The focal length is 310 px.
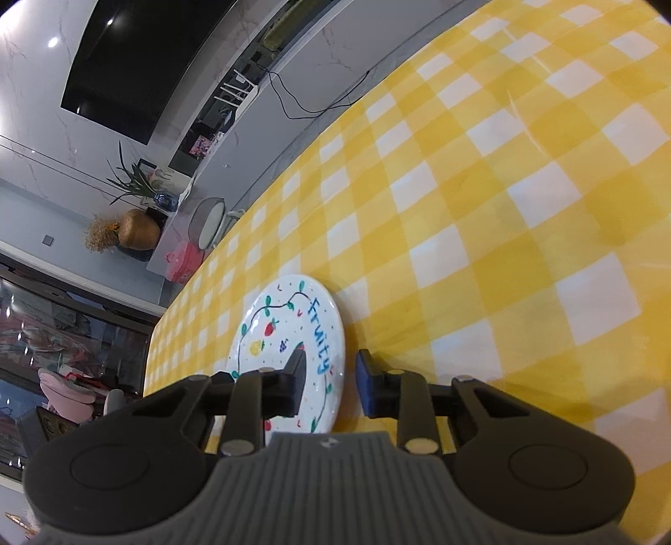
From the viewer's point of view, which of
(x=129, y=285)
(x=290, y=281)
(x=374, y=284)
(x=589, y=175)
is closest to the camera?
(x=589, y=175)

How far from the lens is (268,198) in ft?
1.104

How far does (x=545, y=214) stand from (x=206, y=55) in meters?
1.653

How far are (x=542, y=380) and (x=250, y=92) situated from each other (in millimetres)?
1594

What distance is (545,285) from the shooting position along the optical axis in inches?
3.96

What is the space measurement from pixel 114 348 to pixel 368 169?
308.5 cm

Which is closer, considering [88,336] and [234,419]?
[234,419]

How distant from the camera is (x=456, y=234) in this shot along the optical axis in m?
0.141

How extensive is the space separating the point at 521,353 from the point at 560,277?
33mm

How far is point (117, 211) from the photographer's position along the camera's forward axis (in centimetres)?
190.2

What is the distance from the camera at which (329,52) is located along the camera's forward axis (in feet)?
3.404

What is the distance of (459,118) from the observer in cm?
16.1

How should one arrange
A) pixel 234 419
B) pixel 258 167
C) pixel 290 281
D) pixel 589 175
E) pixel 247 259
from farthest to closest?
pixel 258 167
pixel 247 259
pixel 290 281
pixel 589 175
pixel 234 419

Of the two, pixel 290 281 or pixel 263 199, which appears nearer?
pixel 290 281

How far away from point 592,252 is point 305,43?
4.386 ft

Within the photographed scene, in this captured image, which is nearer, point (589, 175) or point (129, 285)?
point (589, 175)

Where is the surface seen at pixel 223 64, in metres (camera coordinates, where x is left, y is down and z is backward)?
(0.526, -1.077, -1.210)

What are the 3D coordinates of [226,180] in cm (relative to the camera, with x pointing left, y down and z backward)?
(56.2, -55.2, -157.0)

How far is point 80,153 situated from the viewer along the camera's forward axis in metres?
1.437

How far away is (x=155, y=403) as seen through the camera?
70mm

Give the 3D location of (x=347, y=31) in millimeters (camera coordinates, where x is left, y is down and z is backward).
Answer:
(-65, -1005, -961)

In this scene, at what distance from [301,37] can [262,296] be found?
1.400 metres

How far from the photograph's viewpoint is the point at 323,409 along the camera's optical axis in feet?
0.491
